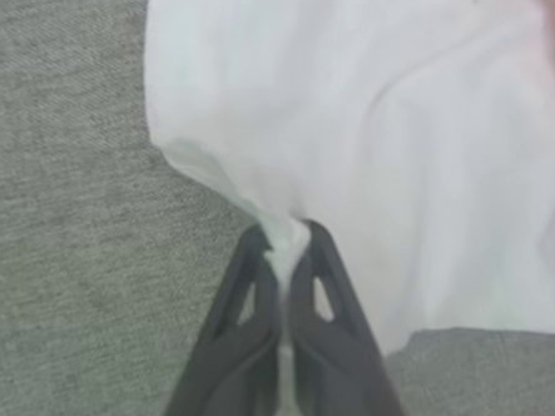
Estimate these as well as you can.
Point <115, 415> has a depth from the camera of fourteen centimetres.
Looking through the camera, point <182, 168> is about fourteen centimetres away.
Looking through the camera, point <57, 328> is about fourteen centimetres away.
